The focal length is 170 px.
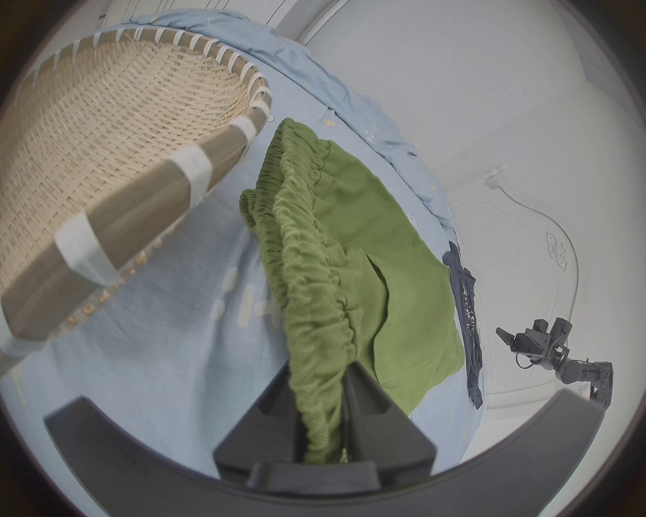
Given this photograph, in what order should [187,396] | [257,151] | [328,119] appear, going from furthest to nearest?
[328,119] → [257,151] → [187,396]

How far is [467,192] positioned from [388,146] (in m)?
0.997

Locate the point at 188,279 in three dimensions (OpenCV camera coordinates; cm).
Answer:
(-7.7, 1.2, 8.5)

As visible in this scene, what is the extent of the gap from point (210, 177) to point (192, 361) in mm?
93

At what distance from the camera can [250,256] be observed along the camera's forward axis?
118mm

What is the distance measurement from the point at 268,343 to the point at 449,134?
1.912 m

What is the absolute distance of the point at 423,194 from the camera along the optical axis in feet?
1.961

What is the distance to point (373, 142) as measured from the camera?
44.4cm

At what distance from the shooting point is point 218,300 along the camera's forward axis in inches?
3.68

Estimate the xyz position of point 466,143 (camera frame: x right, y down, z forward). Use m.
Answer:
(1.327, -1.068, 1.137)

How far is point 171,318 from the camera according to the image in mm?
73

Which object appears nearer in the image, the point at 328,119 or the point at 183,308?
the point at 183,308

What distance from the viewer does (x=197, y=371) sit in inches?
2.84

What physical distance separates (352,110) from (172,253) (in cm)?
55.5

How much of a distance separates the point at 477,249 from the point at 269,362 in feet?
4.008

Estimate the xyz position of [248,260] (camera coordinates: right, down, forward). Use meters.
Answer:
(-0.052, 0.001, 0.116)

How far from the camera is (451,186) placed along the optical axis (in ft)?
3.887

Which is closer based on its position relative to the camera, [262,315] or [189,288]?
[189,288]

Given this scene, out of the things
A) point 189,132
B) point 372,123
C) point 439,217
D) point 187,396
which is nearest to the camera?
point 187,396

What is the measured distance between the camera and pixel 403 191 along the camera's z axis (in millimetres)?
476

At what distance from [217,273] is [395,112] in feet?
5.472

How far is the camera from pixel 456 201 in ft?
3.449

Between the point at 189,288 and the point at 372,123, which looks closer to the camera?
the point at 189,288
